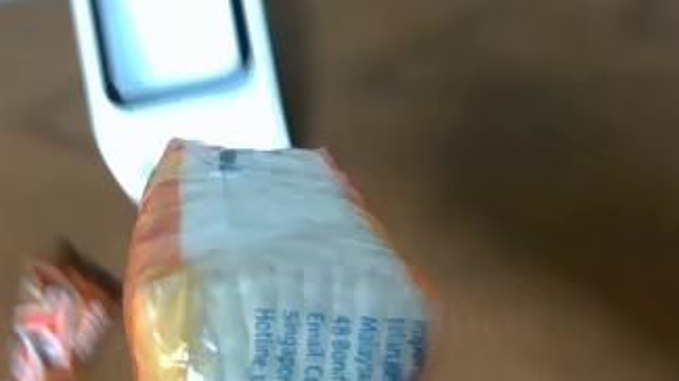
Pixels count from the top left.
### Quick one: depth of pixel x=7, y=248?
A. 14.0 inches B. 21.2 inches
A

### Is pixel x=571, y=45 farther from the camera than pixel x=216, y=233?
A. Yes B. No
A

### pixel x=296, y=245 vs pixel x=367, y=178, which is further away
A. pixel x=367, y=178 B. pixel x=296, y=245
A

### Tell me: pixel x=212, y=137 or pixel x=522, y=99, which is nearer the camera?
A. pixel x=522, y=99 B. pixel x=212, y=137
B

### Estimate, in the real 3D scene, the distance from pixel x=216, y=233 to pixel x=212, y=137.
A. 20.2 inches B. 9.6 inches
B

